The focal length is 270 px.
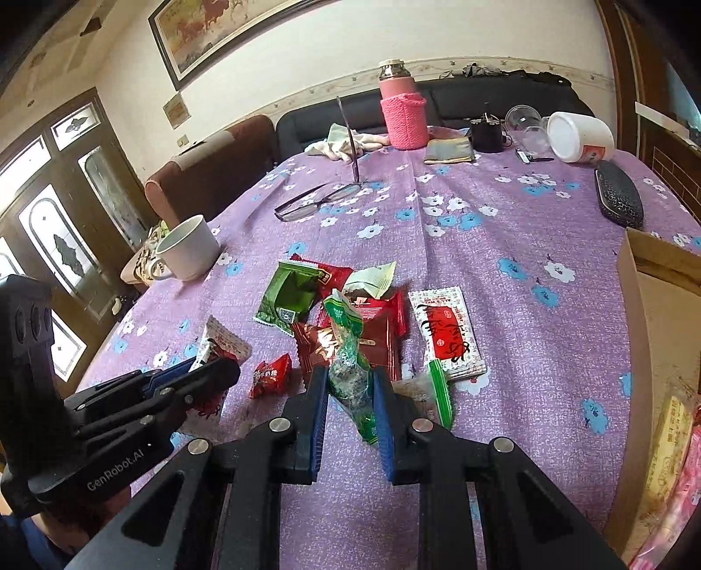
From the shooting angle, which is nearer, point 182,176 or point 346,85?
point 182,176

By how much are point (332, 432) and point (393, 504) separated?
0.057 metres

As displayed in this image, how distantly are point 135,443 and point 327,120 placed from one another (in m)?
1.623

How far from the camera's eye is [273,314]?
8.58 inches

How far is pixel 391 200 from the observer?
30.5cm

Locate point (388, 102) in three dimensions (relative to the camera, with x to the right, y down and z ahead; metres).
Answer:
(0.077, -0.365, 0.387)

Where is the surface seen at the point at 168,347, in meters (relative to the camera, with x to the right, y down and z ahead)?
(-0.200, 0.050, 0.251)

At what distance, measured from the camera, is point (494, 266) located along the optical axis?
18.7 cm

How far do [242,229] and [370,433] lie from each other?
34.3cm

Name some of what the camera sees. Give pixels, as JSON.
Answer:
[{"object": "clear green-ended pack", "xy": [351, 373]}]

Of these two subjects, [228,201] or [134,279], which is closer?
[228,201]

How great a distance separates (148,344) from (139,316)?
0.084 metres

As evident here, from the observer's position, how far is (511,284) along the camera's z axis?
0.172 metres

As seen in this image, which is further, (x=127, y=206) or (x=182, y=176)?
(x=127, y=206)

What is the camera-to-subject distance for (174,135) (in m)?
1.756

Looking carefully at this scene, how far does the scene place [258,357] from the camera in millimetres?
205

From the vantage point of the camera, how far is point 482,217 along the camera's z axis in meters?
0.231

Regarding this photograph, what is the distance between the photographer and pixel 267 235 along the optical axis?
1.133ft
